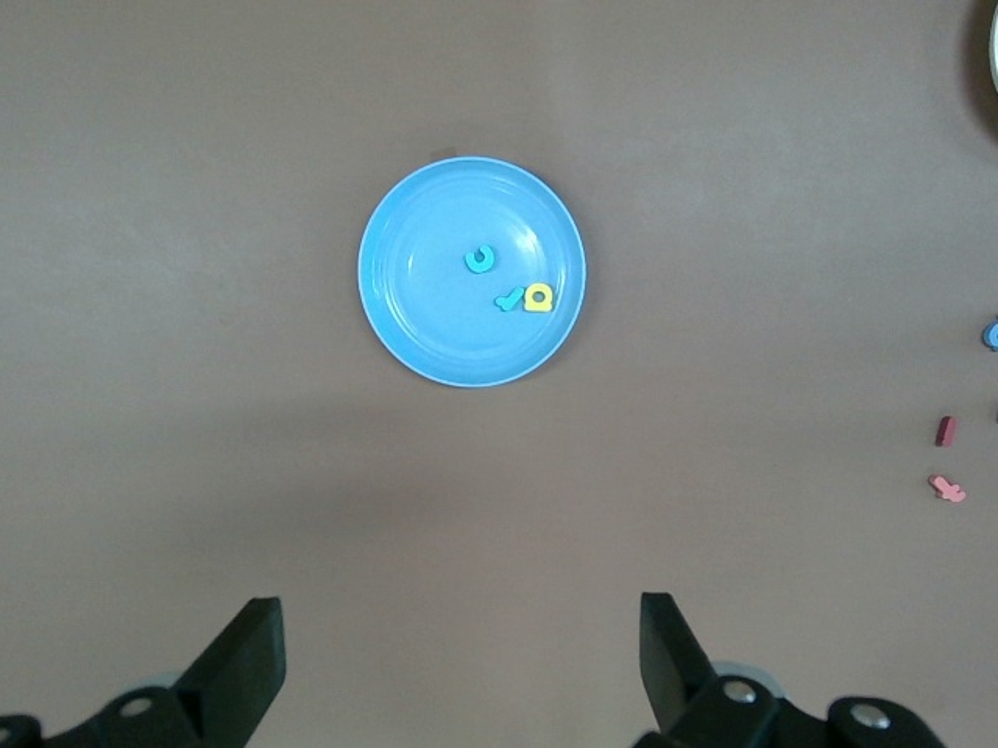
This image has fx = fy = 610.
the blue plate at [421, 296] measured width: 20 cm.
